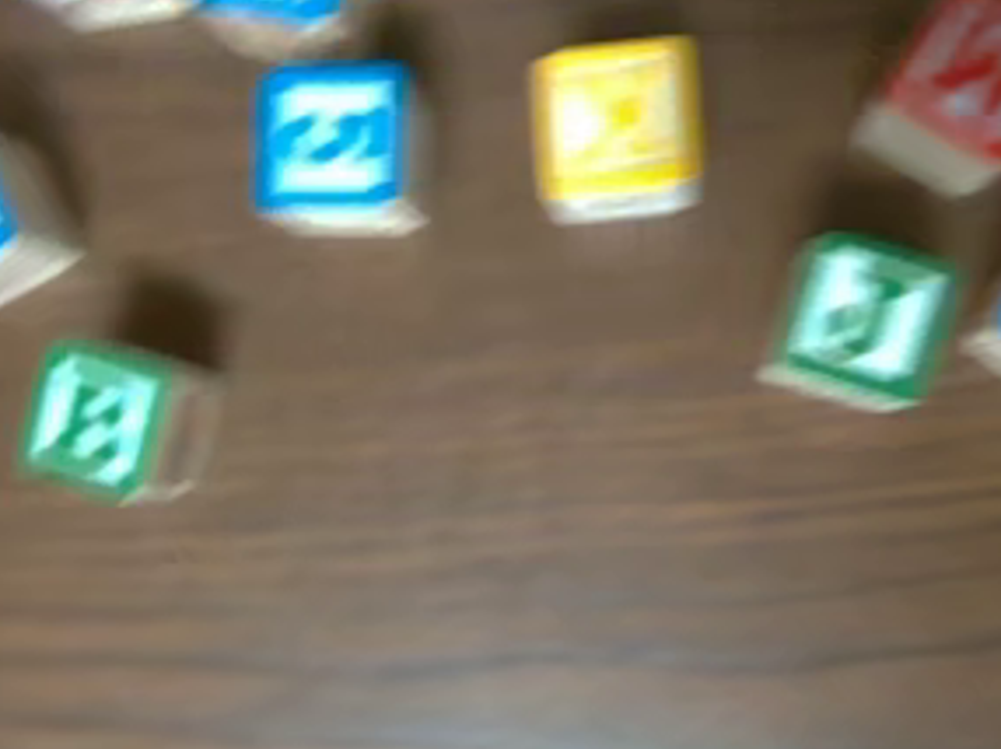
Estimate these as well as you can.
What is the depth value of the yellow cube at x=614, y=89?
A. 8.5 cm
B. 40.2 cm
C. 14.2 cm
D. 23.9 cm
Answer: D
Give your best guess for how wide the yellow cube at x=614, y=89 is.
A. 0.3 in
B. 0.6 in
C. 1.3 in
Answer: C
